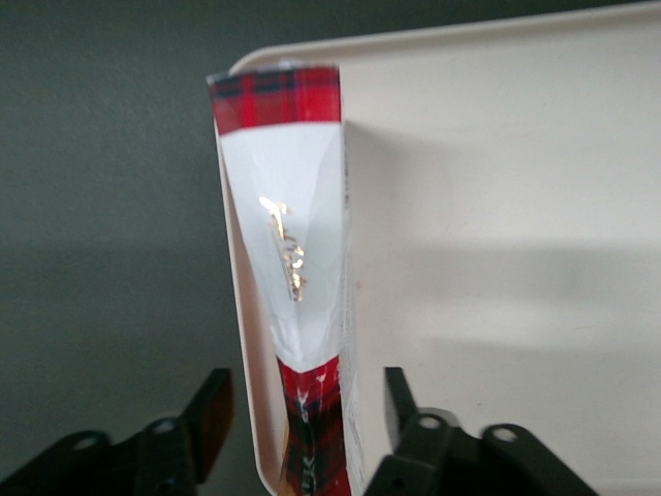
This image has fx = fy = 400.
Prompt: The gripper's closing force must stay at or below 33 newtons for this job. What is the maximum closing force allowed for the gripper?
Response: 33 newtons

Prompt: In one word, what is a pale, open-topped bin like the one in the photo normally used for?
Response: Storage

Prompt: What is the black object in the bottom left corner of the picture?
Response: A gripper finger

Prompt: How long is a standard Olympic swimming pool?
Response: 50 metres

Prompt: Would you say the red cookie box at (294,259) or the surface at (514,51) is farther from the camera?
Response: surface at (514,51)

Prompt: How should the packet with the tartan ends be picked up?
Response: Grip it gently by its sides so the wrapper and contents aren't crushed.

